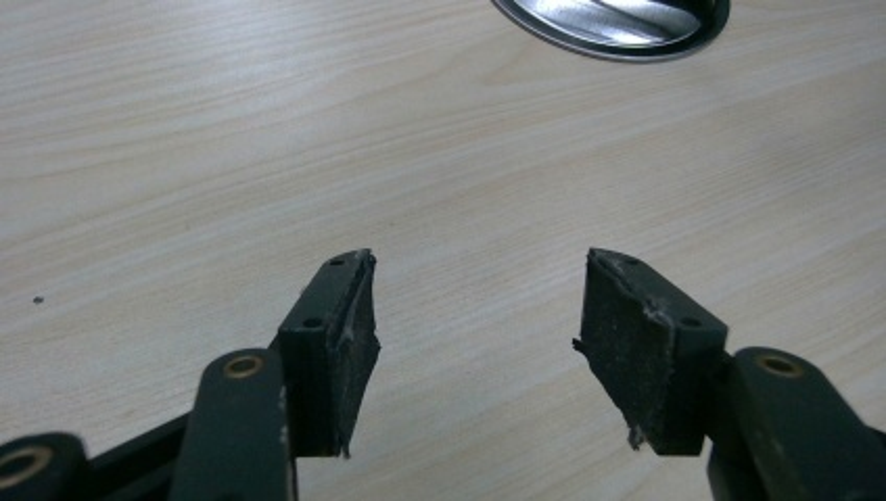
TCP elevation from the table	5.2cm
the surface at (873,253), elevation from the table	0.0cm
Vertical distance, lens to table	15.4cm
